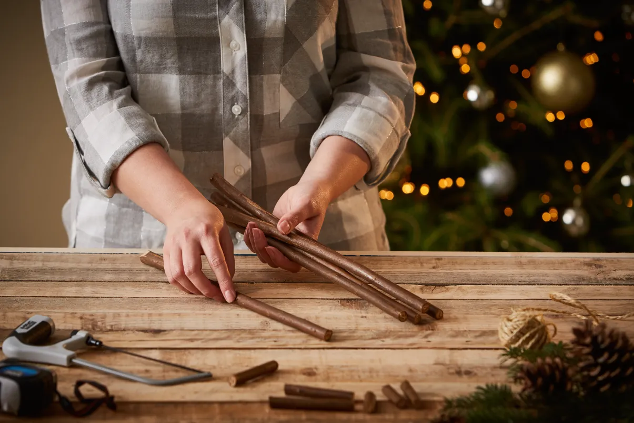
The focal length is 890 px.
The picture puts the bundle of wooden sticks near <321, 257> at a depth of 1.23 m.
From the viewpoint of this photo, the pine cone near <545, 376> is 0.95 m away.
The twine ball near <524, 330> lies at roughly 1.05 m from the camera.
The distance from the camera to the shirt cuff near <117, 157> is 1.26 m.
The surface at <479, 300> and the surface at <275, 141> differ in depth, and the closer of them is the surface at <479, 300>.
